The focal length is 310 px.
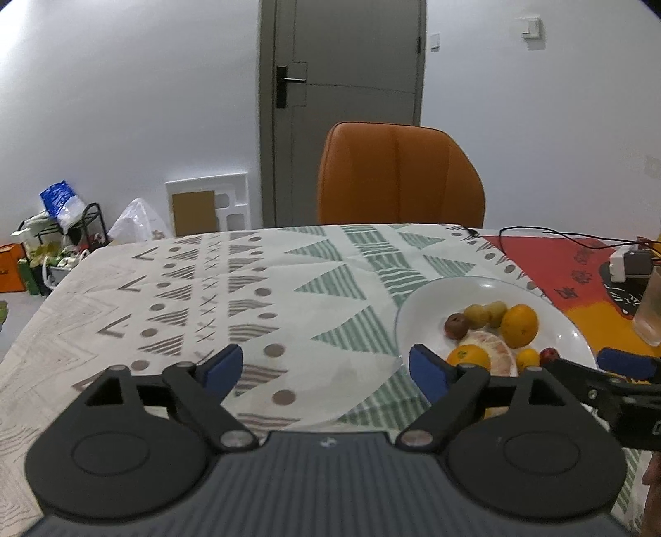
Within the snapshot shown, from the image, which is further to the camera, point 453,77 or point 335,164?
point 453,77

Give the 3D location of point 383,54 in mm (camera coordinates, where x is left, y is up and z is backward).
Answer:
(-300, 1204, -1340)

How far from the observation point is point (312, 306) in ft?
1.071

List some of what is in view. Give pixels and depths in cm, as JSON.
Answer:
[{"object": "bench", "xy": [288, 269], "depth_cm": 38.9}]

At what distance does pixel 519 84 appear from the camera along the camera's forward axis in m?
0.803

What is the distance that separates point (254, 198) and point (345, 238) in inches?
51.45

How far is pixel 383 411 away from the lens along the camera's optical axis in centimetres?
22.0

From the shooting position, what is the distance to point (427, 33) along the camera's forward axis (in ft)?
4.128

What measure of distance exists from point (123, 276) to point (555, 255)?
74.5cm

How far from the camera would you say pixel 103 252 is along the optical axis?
427 millimetres

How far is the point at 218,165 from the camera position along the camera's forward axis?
1.514 metres

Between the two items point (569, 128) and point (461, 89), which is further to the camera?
point (461, 89)

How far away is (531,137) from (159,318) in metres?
1.180

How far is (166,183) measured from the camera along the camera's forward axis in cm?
148.3

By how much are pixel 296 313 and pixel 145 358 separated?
0.161 metres

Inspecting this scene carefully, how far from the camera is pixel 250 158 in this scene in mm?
1528

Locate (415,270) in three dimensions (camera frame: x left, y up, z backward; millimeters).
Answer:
(-116, 7, -395)
